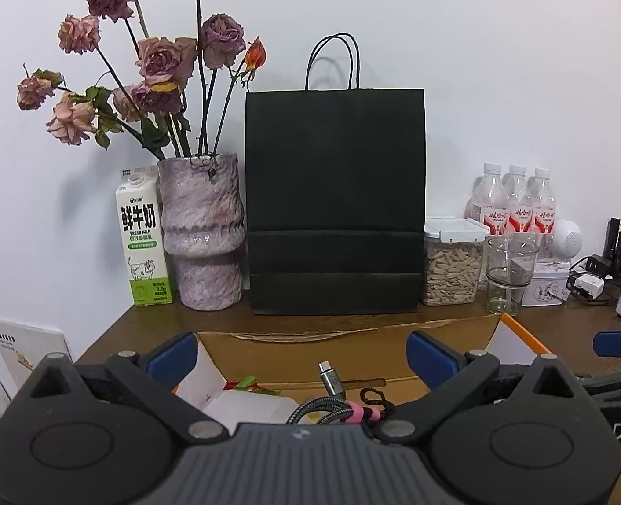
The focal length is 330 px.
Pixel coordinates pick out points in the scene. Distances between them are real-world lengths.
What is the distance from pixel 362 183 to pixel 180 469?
0.434m

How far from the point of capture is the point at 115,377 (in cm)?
7.4

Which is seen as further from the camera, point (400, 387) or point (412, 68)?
point (412, 68)

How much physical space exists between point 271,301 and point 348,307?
116 millimetres

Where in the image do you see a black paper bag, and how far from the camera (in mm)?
(335, 200), 456 mm

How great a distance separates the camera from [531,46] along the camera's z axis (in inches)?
17.83

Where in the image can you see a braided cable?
(327,407)

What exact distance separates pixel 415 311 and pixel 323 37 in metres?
0.483

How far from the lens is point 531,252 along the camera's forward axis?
0.510 m

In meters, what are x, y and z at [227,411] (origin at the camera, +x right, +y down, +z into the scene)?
(-0.055, 0.105, 0.196)

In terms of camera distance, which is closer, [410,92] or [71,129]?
[71,129]

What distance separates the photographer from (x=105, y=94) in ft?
1.279

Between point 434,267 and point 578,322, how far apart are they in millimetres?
277

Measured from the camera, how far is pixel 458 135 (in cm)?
52.4

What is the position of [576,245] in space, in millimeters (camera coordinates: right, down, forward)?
(542, -13, 505)

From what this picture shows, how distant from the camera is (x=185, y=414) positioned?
0.063 meters

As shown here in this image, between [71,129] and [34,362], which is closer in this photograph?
[71,129]

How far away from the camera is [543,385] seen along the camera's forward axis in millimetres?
76

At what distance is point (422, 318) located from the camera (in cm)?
47.1
